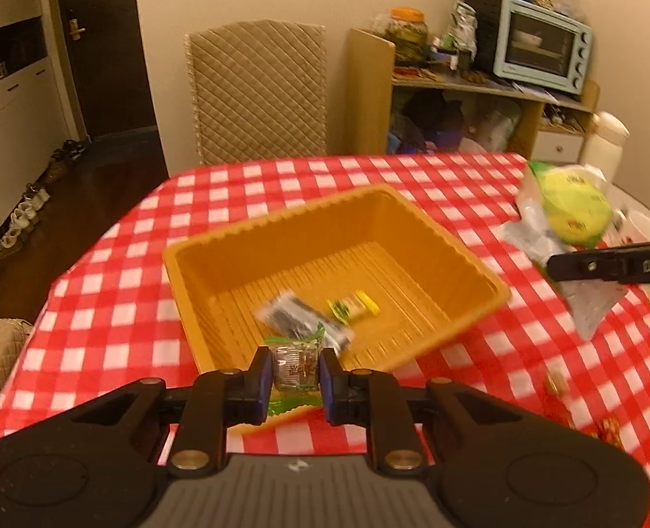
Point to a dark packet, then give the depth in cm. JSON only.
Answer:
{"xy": [293, 317], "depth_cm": 33.2}

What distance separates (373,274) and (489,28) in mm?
1086

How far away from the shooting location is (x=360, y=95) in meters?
1.128

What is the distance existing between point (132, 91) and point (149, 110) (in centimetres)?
22.0

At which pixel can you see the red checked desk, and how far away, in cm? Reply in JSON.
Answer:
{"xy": [112, 290], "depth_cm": 37.5}

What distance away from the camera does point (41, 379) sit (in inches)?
10.93

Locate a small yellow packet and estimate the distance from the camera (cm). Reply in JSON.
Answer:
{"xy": [354, 306], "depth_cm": 35.7}

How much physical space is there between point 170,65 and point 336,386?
4.366 ft

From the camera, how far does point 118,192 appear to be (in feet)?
6.350

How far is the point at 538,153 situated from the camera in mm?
1125

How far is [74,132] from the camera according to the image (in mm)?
2351

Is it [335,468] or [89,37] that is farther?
[89,37]

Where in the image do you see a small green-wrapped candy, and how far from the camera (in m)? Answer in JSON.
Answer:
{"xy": [295, 367], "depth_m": 0.135}

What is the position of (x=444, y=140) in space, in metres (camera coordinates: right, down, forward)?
(0.434, -0.439, 1.205)

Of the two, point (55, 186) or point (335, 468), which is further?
point (55, 186)

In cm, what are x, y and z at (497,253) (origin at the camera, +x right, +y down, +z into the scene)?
(22.9, -1.3, 44.4)

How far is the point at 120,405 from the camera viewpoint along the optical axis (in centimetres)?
7.9

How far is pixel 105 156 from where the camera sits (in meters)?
2.315

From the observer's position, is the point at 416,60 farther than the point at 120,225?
Yes

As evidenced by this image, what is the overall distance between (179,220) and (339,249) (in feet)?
0.744

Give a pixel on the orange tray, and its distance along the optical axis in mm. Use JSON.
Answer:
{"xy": [454, 256], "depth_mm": 352}

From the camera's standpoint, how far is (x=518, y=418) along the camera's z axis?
0.234 feet
